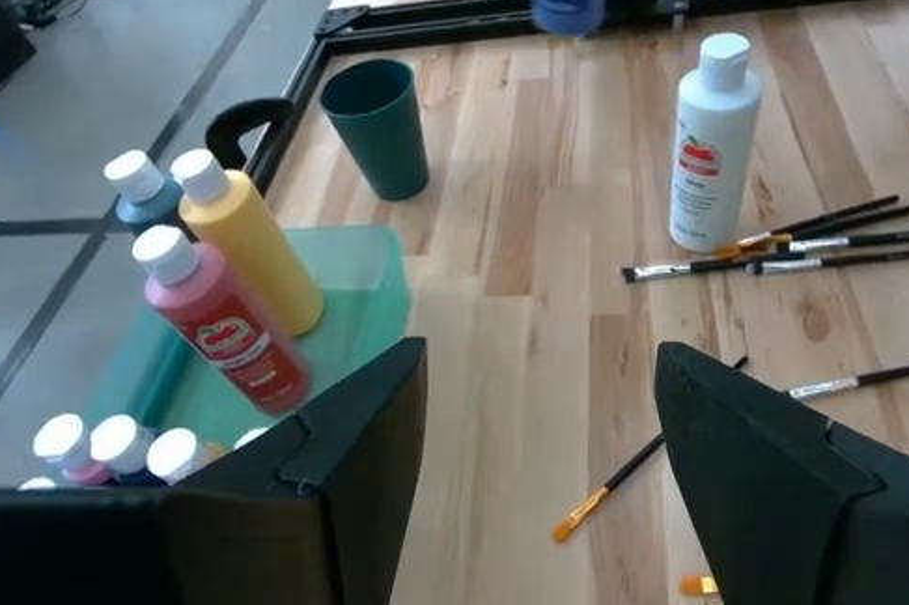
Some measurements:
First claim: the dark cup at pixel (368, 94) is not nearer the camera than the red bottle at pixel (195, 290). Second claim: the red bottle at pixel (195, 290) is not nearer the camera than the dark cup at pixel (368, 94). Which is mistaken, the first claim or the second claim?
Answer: The second claim.
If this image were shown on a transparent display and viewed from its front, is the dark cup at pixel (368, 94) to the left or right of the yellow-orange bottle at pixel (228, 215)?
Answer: Right.
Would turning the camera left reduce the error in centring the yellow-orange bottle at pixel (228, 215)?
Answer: Yes.
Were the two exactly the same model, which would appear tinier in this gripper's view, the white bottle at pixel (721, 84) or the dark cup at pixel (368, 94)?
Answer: The dark cup.
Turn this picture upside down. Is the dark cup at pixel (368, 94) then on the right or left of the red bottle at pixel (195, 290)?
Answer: Left.
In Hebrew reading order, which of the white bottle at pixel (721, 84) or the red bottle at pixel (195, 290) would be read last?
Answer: The red bottle.
